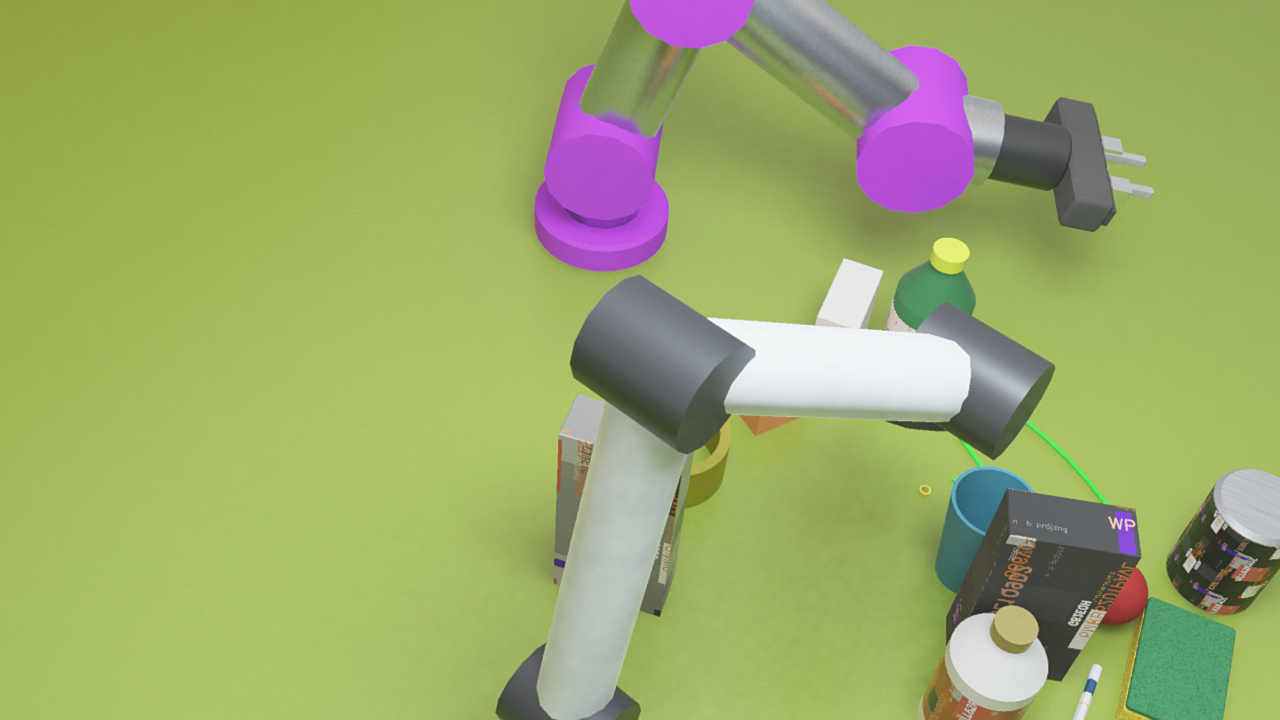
[request] I'd like the distance from the camera to the box @ (1051, 568).
[reply] The range from the camera to the box @ (1051, 568) is 915mm.
[request] How far would I have to move to get from the box @ (1051, 568) to the can @ (1229, 544) in a straight line?
[reply] The 3D distance between the box @ (1051, 568) and the can @ (1229, 544) comes to 195mm.
[request] Please determine how far apart the bottle @ (987, 669) and point (143, 145) are.
[reply] Measured point to point, the bottle @ (987, 669) and point (143, 145) are 995mm apart.
[request] How far is the bottle @ (987, 669) from me, looking through this camera?
[reply] Seen from the camera, the bottle @ (987, 669) lies at a depth of 899mm.
[request] How far is point (859, 174) from where the picture was taken?
[reply] Point (859, 174) is at a depth of 1160mm.
[request] Point (1064, 671) and point (550, 237): which of them is farther from the lens?
[reply] Ranking point (1064, 671) and point (550, 237) by depth, the farther comes out as point (550, 237).
